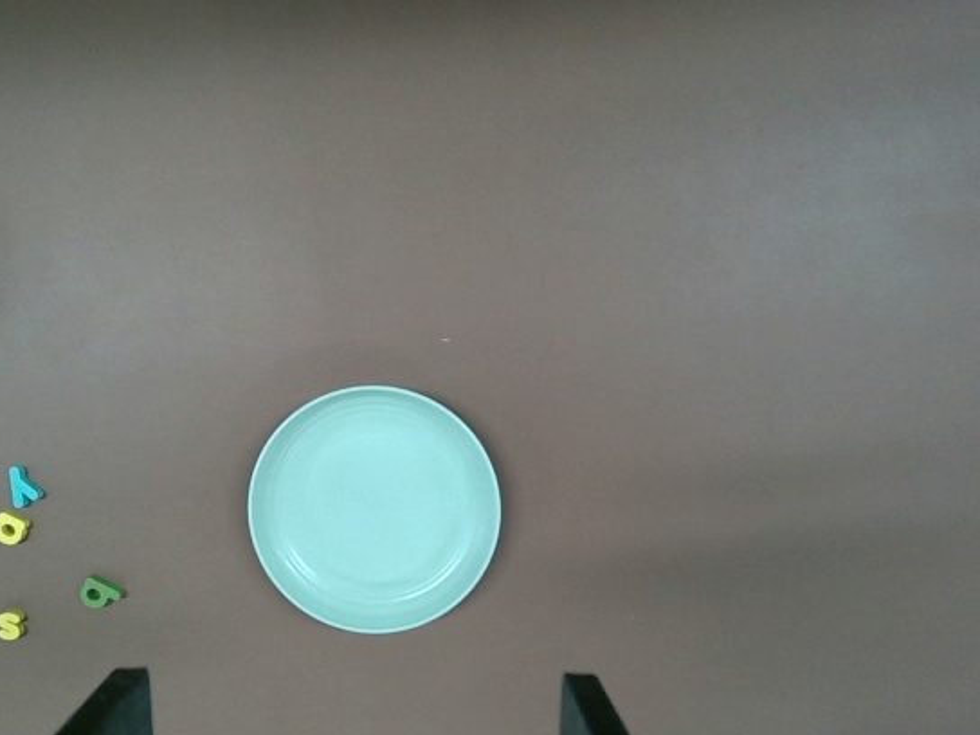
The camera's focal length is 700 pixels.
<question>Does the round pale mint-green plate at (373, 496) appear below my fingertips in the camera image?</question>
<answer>no</answer>
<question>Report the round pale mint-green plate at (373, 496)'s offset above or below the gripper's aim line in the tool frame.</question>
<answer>down by 3.7 centimetres</answer>
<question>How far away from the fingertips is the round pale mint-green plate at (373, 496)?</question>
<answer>40.4 centimetres</answer>
